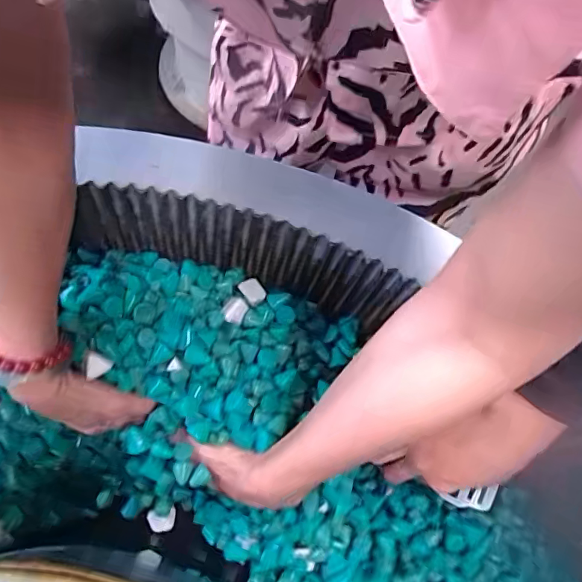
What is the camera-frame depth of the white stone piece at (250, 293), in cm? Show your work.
Edges: (244, 280), (261, 302)
True size across the line of sight ≈ 2.6 cm
Size in the image = √((261 − 244)² + (302 − 280)²) = 28 px
Focal length ≈ 470 px
Distance from the camera = focal length × true size ÷ size in the image = 470 × 2.6 ÷ 28 = 43.6 cm
